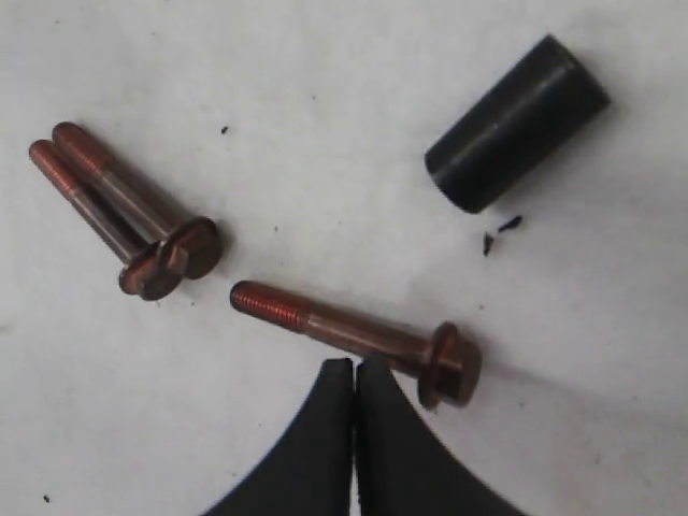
Estimate depth: the spot at pixel (x=71, y=205). 19.0 cm
Compare the depth of the spot at pixel (x=444, y=431) and the spot at pixel (x=385, y=478). Which is farther? The spot at pixel (x=444, y=431)
camera to the spot at pixel (x=31, y=32) longer than camera to the spot at pixel (x=484, y=497)? (yes/no) Yes
Do you think the spot at pixel (x=319, y=411) or the spot at pixel (x=504, y=209) is closer to the camera? The spot at pixel (x=319, y=411)
For the log: distance between the spot at pixel (x=31, y=32) and the spot at pixel (x=319, y=411)? 16.9 cm
How long would a straight line from the spot at pixel (x=484, y=497) to the spot at pixel (x=71, y=205) be? 17.5 cm
need distance the spot at pixel (x=444, y=431) to the spot at pixel (x=504, y=209) 6.2 cm
